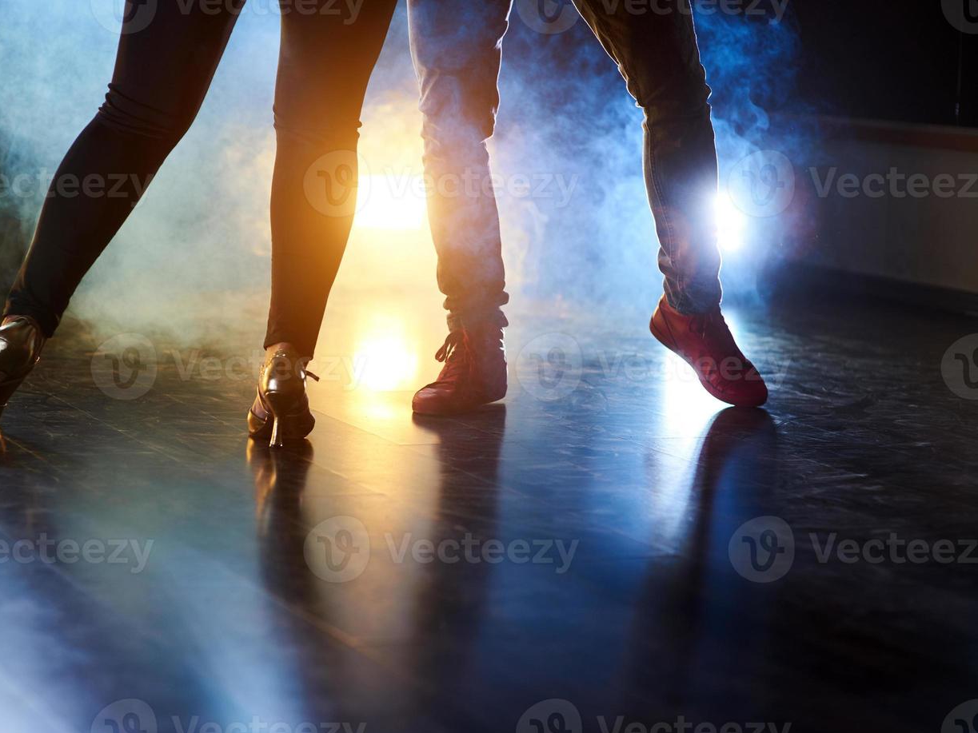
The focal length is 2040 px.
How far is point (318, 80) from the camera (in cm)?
317.4
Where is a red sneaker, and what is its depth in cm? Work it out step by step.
Position in the image: (711, 354)
Opposite edges: (659, 306), (764, 404)
Size in the image = sqrt((764 - 659)^2 + (404 - 306)^2) = 144 px
Actual size ≈ 25.8 cm
Depth = focal length * actual size / size in the image = 2040 * 25.8 / 144 = 365.5 cm
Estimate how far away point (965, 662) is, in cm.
245.7
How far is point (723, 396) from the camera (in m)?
3.631
